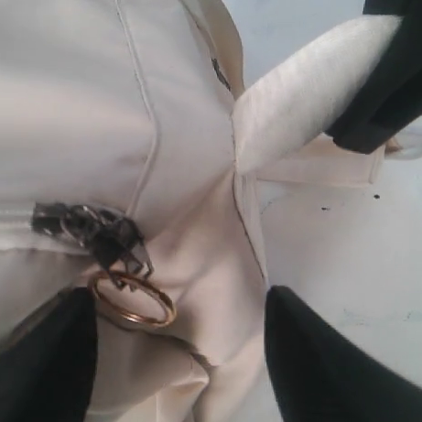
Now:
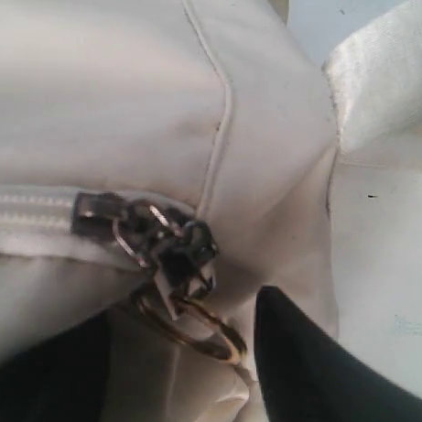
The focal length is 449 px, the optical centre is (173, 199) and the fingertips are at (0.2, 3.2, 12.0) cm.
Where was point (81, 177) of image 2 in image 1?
[42, 196]
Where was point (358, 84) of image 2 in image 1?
[250, 127]
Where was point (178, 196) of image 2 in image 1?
[111, 204]
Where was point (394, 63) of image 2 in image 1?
[271, 113]
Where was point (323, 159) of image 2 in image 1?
[225, 180]
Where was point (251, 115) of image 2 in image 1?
[170, 151]
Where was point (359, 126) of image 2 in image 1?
[249, 156]
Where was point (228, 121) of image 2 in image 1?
[153, 155]
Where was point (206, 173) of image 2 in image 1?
[134, 189]
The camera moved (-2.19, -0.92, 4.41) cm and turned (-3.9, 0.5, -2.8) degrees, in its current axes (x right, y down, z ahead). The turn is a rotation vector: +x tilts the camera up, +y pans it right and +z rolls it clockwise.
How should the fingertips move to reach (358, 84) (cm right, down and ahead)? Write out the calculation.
Match in image 1: (250, 127)
Lens distortion: small
Corrected for the turn = (250, 127) rotated by (3.9, -0.5, 2.8) degrees = (251, 99)
Shift in x = 251 − 358 = -107 px
Pixels from centre = 251 − 173 = 78 px
Depth = (focal length × move right − pixels from centre × move ahead) / shift = (449 × (-2.19) − 78 × 4.41) / (-107) = (-983.31 − 343.98) / (-107) = -1327.29 / (-107) = 12.4 cm
Right of the camera = (x − centre x) × depth / focal length = (358 − 173) × 12.4 / 449 = 5.1 cm
Down from the camera = (y − centre y) × depth / focal length = (84 − 199) × 12.4 / 449 = -3.2 cm
Offset = (right, down, depth) − fingertips = (5.1, -3.2, 12.4) − (0.2, 3.2, 12.0) = (4.9, -6.4, 0.4) cm
Between the fingers? no
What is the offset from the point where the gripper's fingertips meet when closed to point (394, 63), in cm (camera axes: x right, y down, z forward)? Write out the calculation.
Match in image 1: (271, 113)
Lens distortion: small
Corrected for the turn = (271, 113) rotated by (3.9, -0.5, 2.8) degrees = (273, 86)
Shift in x = 273 − 394 = -121 px
Pixels from centre = 273 − 173 = 100 px
Depth = (focal length × move right − pixels from centre × move ahead) / shift = (449 × (-2.19) − 100 × 4.41) / (-121) = (-983.31 − 441) / (-121) = -1424.31 / (-121) = 11.8 cm
Right of the camera = (x − centre x) × depth / focal length = (394 − 173) × 11.8 / 449 = 5.8 cm
Down from the camera = (y − centre y) × depth / focal length = (63 − 199) × 11.8 / 449 = -3.6 cm
Offset = (right, down, depth) − fingertips = (5.8, -3.6, 11.8) − (0.2, 3.2, 12.0) = (5.6, -6.8, -0.2) cm
Between the fingers? no
